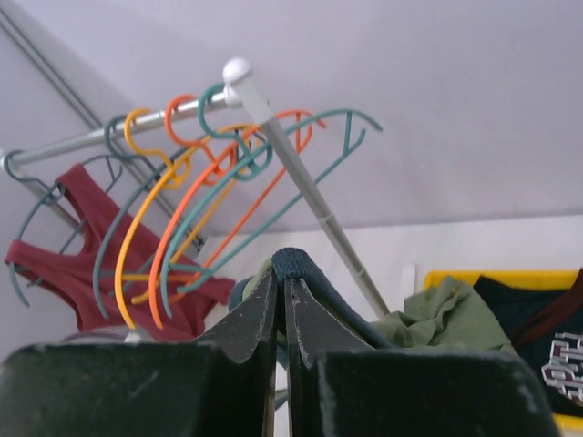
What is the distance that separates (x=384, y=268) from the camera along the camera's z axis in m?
0.82

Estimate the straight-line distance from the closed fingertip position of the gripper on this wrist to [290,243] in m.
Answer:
0.86

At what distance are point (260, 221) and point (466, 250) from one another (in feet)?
1.86

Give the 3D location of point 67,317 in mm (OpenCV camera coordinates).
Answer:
(-546, 234, 862)

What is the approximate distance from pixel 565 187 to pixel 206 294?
830 millimetres

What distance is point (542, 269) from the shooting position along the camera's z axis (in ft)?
2.19

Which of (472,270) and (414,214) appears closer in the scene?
(472,270)

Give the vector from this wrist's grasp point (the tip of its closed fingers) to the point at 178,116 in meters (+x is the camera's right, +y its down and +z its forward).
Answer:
(-0.122, -0.138, 0.247)

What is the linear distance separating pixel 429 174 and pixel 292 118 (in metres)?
0.31

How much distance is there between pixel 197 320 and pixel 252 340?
910 mm

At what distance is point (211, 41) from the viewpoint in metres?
0.68

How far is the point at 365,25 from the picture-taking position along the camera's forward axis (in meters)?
0.58

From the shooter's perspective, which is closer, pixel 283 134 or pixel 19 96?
pixel 283 134

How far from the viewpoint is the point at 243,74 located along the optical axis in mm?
327

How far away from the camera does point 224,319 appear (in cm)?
8.8

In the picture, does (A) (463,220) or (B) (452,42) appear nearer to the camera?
(B) (452,42)

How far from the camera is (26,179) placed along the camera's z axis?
25.14 inches

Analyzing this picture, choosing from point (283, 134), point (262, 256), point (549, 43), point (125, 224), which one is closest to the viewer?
point (283, 134)

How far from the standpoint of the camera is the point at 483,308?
56.8cm

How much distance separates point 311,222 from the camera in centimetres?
99.5

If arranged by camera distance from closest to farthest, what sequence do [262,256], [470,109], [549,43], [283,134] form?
[283,134] < [549,43] < [470,109] < [262,256]

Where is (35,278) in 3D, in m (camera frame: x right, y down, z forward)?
(-0.460, 0.101, 0.632)

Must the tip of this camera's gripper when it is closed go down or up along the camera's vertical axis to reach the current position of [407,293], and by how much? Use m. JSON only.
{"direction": "down", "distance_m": 0.128}

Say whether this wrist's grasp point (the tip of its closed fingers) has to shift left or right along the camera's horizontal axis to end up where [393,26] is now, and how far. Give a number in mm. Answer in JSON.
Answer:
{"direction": "right", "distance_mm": 168}

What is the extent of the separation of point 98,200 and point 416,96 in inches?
26.25

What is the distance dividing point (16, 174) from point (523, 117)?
2.947 feet

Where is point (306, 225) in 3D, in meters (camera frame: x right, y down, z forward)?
(0.042, 0.011, 1.013)
